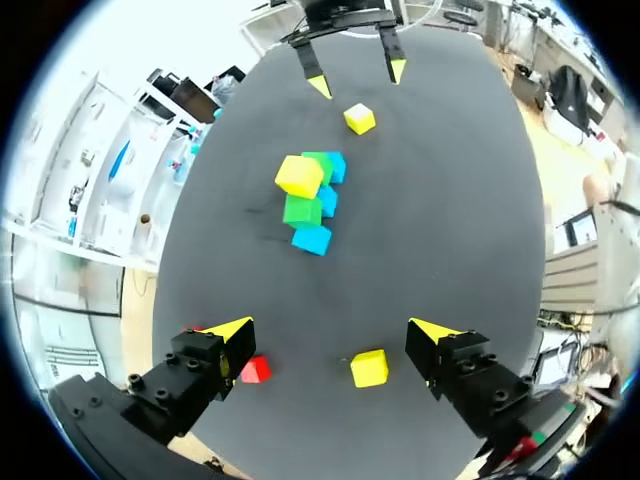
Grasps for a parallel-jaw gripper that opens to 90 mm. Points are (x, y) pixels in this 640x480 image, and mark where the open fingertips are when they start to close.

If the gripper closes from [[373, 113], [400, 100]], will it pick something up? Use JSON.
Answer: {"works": false, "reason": "misses"}

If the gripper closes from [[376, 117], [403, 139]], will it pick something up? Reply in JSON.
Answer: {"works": false, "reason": "finger_hits_object"}

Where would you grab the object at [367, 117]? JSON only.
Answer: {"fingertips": [[346, 132], [374, 115]]}

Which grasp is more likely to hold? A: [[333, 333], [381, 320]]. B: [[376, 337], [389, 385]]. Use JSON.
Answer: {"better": "B", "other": "misses"}

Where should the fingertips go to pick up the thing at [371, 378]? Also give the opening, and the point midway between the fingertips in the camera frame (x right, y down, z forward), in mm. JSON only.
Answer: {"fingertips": [[347, 369], [396, 359]], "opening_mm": 55, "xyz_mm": [46, 132, 199]}

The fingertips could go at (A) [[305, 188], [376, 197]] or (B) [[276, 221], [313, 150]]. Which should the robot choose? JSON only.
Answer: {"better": "B", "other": "finger_hits_object"}

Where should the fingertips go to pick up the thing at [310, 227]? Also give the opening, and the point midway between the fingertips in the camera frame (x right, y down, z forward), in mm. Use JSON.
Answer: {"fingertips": [[276, 186], [338, 190]], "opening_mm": 72, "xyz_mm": [-25, -58, 210]}

